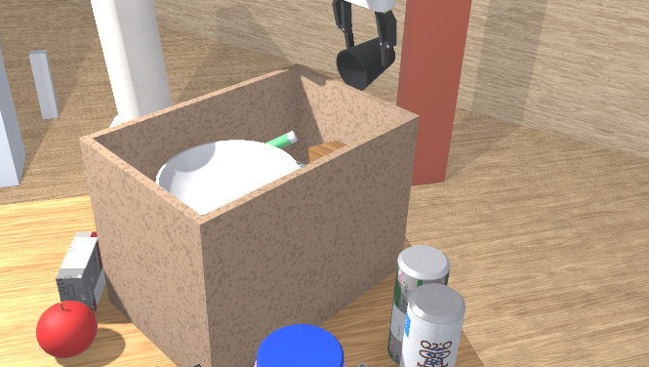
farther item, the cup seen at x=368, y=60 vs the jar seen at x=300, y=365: The cup.
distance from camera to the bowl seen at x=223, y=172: 74 centimeters.
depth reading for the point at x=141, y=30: 76 centimeters.
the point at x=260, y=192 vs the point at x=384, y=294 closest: The point at x=260, y=192.
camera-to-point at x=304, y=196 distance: 63 centimeters.
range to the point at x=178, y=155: 72 centimeters.
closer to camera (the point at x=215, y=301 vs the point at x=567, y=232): The point at x=215, y=301.
